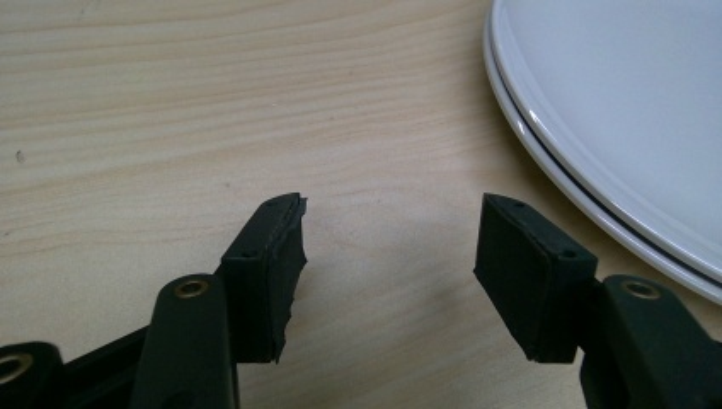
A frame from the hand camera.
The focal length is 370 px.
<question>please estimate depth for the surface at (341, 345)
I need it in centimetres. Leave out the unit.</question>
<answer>10.4</answer>
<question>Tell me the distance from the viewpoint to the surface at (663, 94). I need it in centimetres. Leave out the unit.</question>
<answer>16.4</answer>
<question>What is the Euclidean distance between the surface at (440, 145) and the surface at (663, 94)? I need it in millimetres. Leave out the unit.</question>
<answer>111</answer>
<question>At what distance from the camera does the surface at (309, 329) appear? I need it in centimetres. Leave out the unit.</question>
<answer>10.6</answer>
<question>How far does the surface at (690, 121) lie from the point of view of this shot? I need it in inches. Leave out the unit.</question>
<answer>6.2</answer>
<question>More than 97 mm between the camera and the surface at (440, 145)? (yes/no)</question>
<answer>Yes.</answer>
